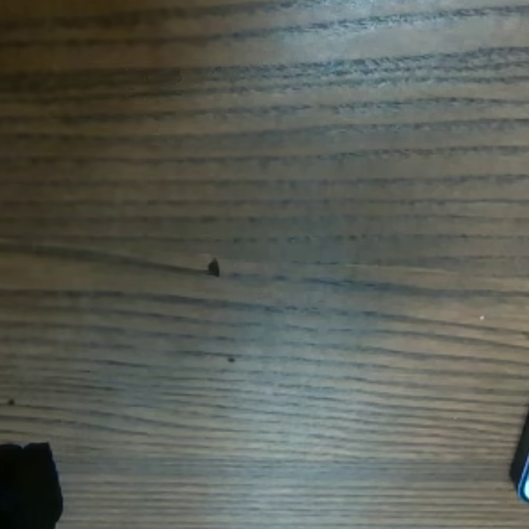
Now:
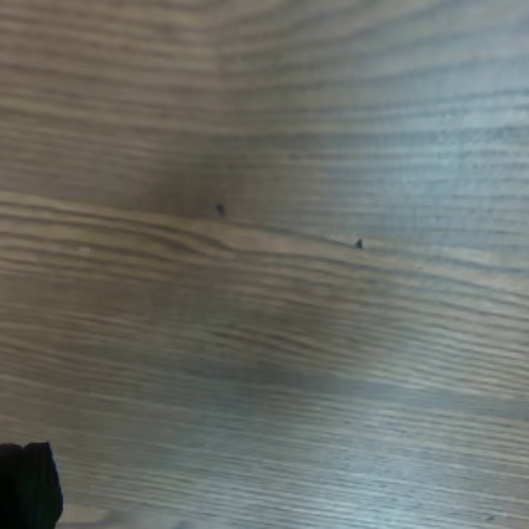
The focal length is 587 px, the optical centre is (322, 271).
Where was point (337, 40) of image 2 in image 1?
out of view
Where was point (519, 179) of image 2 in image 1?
[494, 146]
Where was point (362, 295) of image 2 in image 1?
[227, 346]
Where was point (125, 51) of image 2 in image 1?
out of view
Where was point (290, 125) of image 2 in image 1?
[47, 52]
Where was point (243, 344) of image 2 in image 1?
[38, 426]
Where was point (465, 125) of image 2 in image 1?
[401, 47]
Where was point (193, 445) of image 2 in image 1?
out of view
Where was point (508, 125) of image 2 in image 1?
[482, 46]
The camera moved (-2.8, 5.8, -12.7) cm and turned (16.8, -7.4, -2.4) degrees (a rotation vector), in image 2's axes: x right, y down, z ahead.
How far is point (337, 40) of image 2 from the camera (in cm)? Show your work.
Same point in image 1: out of view, so can't triangulate
Estimated depth ≈ 26.8 cm
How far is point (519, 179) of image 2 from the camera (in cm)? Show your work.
Same point in image 1: (494, 146)
Lens distortion: small
With the camera's turn undone = (494, 146) rotated by (-16.8, 7.4, 2.4) degrees = (578, 328)
Parallax in y = 328 - 179 = 149 px
Pixels from centre = 328 - 271 = 57 px
Depth = (focal length * move down - pixels from centre * move ahead) / parallax = (587 * 5.8 - 57 * (-12.7)) / 149 = (3404.6 - (-723.9)) / 149 = 4128.5 / 149 = 27.7 cm
